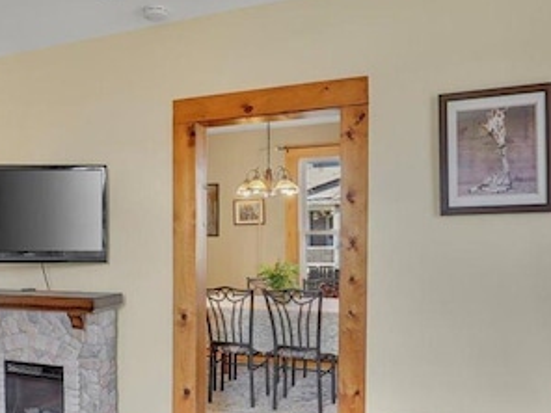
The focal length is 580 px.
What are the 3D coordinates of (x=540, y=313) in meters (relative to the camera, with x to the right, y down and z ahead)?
(1.17, 0.50, 2.80)

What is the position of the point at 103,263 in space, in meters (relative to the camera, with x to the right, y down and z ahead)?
(-1.09, 0.36, 3.52)

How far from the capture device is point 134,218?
11.4ft

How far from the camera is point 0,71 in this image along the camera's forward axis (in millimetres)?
3854

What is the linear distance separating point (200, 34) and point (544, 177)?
1.93m

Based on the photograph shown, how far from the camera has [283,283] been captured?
499 cm

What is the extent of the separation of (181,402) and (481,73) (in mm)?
2325

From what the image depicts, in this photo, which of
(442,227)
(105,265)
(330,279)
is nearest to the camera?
(442,227)

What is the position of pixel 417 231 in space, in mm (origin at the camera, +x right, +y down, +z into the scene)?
(672, 136, 2984)

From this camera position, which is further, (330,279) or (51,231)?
(330,279)

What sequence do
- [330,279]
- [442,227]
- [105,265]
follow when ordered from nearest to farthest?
[442,227]
[105,265]
[330,279]

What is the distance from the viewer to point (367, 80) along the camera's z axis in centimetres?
312

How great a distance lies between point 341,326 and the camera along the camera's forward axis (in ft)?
10.1

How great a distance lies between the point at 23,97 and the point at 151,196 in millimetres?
1205

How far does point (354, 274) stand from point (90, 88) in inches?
78.6

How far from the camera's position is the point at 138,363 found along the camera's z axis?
3.42 meters

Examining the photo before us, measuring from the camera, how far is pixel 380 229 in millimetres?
3036

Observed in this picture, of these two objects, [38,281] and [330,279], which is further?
[330,279]

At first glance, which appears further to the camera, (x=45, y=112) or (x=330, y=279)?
(x=330, y=279)

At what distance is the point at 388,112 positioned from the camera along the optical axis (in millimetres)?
3080

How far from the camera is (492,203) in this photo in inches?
114

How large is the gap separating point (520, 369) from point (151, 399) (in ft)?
6.52

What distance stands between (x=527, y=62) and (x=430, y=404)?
165 cm
